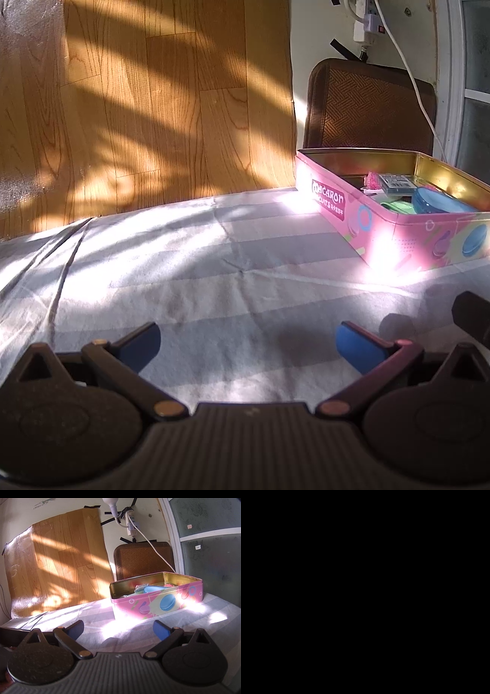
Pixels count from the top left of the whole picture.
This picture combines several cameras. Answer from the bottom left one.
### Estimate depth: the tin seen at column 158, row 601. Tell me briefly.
Its depth is about 28.2cm.

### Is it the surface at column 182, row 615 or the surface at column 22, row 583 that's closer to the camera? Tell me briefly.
That would be the surface at column 182, row 615.

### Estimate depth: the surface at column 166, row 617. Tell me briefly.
About 27.4cm.

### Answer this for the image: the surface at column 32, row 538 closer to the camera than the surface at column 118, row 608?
No

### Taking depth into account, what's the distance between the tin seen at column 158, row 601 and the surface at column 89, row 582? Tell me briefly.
I'd say 43.9cm.

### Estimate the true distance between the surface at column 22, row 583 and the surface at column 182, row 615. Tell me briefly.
That's roughly 87.8cm.

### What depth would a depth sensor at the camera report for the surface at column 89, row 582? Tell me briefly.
Maybe 62.0cm.

